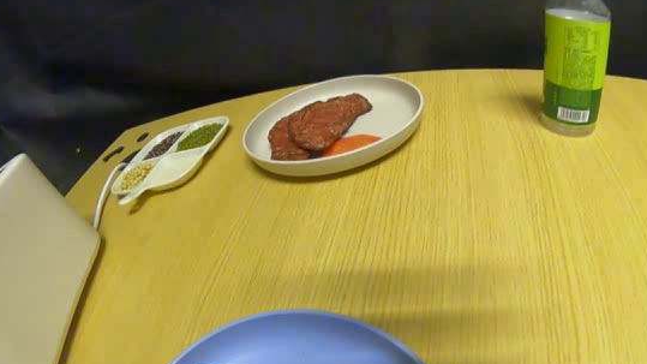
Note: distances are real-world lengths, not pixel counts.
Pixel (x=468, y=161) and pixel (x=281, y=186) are 18.9 cm apart.
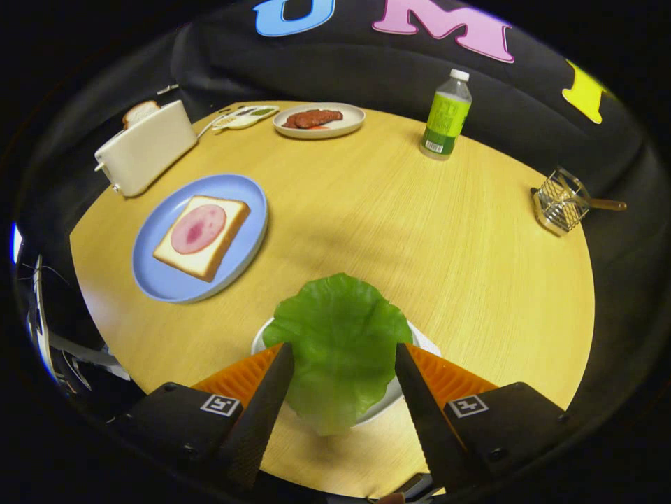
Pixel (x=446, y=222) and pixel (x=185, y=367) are 38.7 cm apart.
